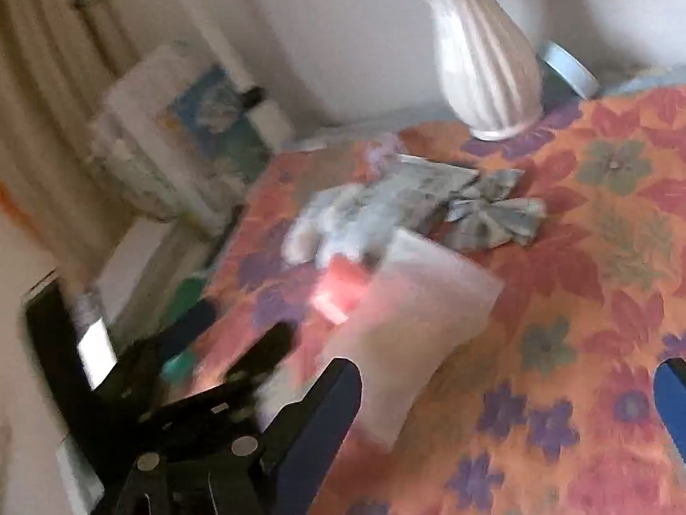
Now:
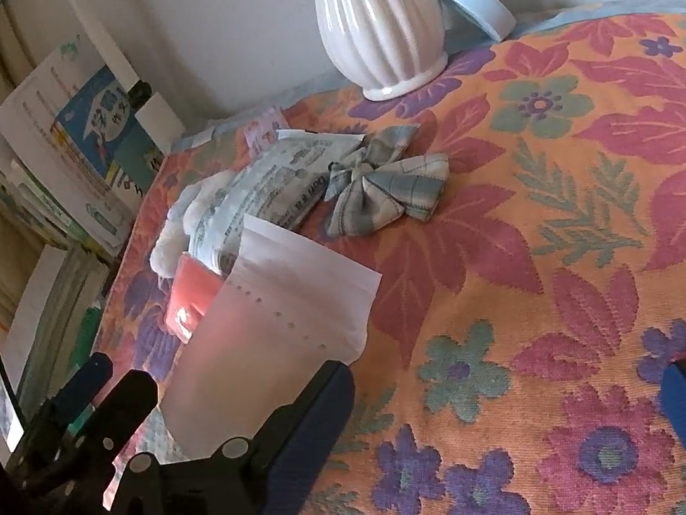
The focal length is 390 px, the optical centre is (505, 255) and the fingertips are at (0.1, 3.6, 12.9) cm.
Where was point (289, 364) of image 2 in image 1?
[434, 333]
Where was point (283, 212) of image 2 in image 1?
[416, 225]
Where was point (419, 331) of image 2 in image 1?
[520, 320]
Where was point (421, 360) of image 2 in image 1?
[519, 338]
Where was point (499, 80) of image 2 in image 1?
[584, 138]
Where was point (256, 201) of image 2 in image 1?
[395, 214]
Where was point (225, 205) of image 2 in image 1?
[365, 213]
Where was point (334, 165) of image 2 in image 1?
[455, 194]
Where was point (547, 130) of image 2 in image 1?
[618, 186]
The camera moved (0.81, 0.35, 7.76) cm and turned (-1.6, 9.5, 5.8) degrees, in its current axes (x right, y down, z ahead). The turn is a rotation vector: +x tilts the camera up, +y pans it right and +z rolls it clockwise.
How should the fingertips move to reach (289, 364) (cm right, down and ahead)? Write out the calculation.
Same point in image 1: (434, 333)
Lens distortion: too large to triangulate
Depth by eye ≈ 11.8 cm
Right of the camera ≈ -7.6 cm
Down from the camera ≈ 3.8 cm
Offset = (right, down, depth) - fingertips = (-7.6, 3.8, 11.8) - (0.1, 3.6, 12.9) = (-7.7, 0.2, -1.1) cm
Would closing now pinch that exact spot? no
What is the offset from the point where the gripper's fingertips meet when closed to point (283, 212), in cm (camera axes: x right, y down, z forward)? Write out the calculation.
Same point in image 1: (416, 225)
Lens distortion: too large to triangulate
Depth by eye ≈ 18.8 cm
Right of the camera ≈ -12.2 cm
Down from the camera ≈ -2.4 cm
Offset = (right, down, depth) - fingertips = (-12.2, -2.4, 18.8) - (0.1, 3.6, 12.9) = (-12.3, -6.0, 5.9) cm
Would closing now pinch that exact spot? no
